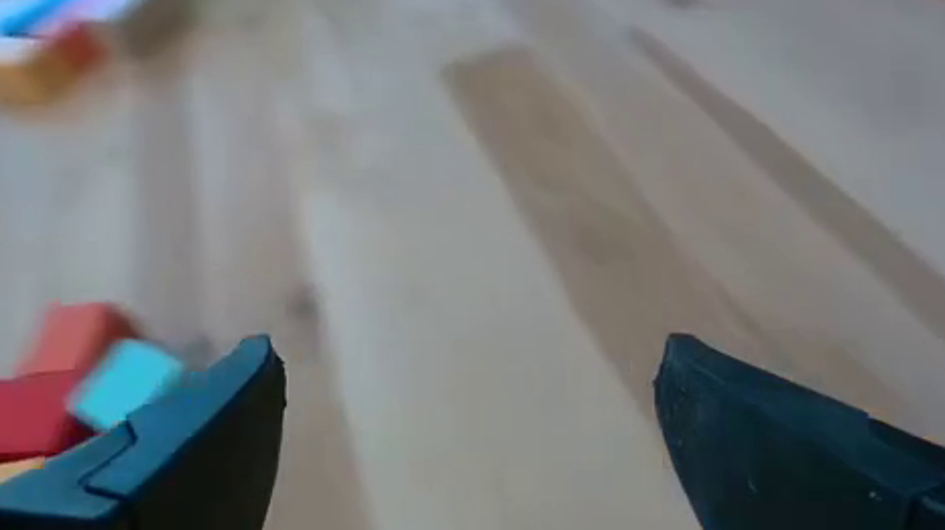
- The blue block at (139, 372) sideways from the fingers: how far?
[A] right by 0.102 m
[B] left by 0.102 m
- [B] left by 0.102 m
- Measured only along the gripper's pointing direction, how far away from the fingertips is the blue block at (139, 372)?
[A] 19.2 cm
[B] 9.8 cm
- [B] 9.8 cm
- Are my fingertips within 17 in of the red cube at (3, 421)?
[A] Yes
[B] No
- [A] Yes
